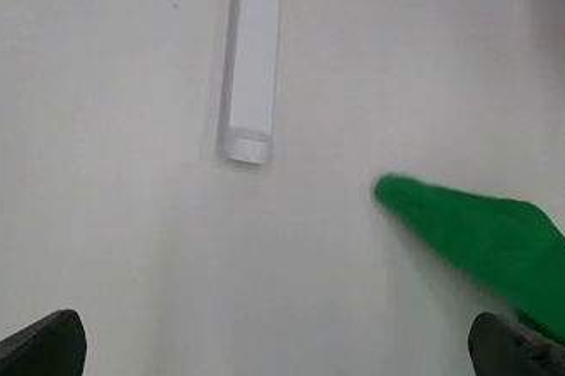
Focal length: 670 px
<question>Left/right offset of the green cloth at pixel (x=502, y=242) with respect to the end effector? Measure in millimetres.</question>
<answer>Just about 135 mm to the right.</answer>
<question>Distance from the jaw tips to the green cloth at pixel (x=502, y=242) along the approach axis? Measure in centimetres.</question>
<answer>19.5 cm forward.</answer>
